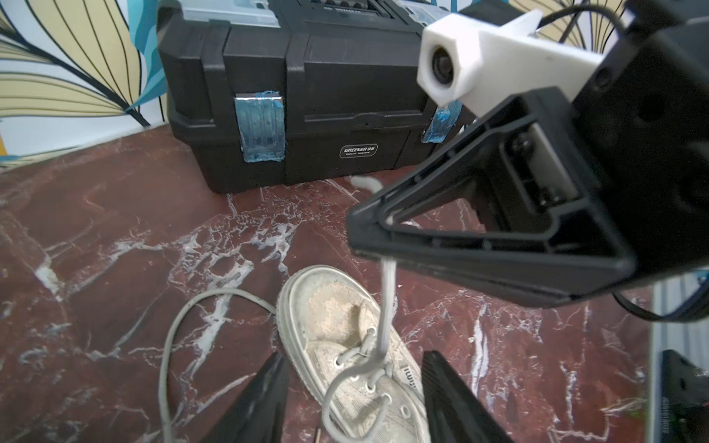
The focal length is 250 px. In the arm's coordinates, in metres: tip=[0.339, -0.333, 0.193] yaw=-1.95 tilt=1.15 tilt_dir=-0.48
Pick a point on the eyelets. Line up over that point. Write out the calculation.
Eyelets: at (368, 383)
Spot straight below the gripper: (314, 399)
Gap right in the image ≈ 0.041 m
Gap up in the image ≈ 0.009 m
Image right, in the arm's axes = (cos(yaw), sin(yaw)) = (cos(-1.95), sin(-1.95)) = (-0.370, -0.929)
Image up, in the arm's axes = (-sin(yaw), cos(yaw)) = (0.929, -0.370)
Move = gap right · image right + gap up · image up = 0.041 · (-0.370, -0.929) + 0.009 · (0.929, -0.370) = (-0.007, -0.041) m
Target = tip + move = (0.339, -0.333) + (-0.007, -0.041) = (0.332, -0.374) m
Distance to move = √((-0.007)² + (-0.041)²) = 0.042 m
Lined up before moving (within 0.02 m)? 0.042 ≥ 0.02, so no
